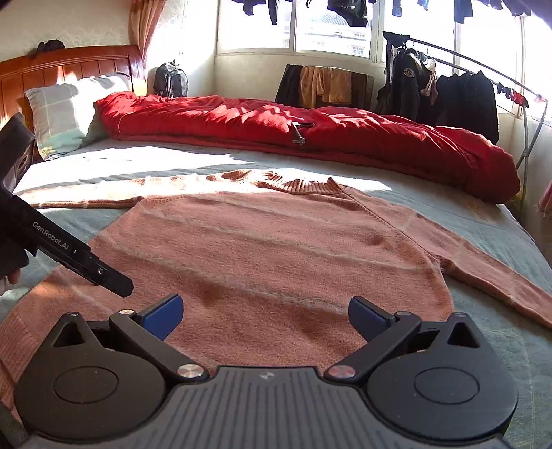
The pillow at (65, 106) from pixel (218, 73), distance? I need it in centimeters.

190.0

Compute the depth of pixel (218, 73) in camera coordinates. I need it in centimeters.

225.1

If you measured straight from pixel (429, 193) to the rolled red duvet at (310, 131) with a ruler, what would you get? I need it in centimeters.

38.6

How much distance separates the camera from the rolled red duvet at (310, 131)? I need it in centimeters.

71.8

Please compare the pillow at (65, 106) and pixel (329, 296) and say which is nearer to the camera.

pixel (329, 296)

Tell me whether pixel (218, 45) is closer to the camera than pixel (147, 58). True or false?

False

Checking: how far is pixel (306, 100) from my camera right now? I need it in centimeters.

160.6

